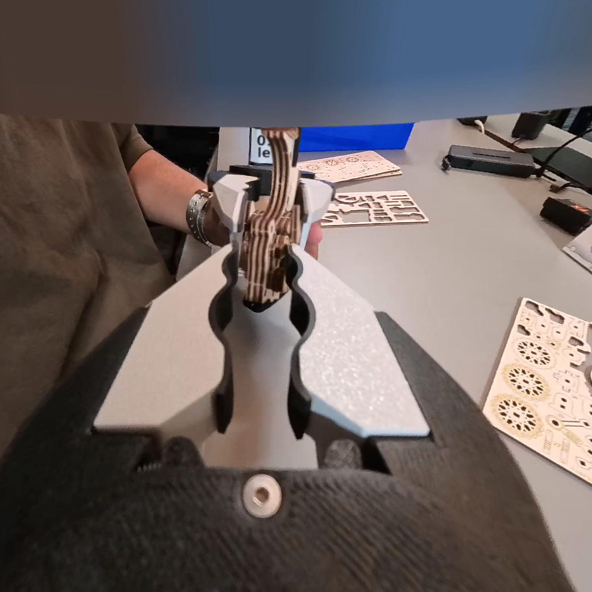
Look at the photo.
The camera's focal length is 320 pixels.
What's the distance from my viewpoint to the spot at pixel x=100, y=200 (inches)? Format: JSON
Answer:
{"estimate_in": 10.5}
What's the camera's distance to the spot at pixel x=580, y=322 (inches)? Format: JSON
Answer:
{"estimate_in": 13.5}
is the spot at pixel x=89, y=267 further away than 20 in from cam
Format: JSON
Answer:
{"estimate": false}
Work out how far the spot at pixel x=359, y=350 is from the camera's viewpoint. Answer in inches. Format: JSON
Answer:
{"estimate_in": 3.3}
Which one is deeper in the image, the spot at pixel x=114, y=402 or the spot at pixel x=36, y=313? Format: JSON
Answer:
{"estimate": "spot at pixel x=36, y=313"}
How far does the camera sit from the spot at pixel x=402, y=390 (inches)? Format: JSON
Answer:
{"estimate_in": 3.0}
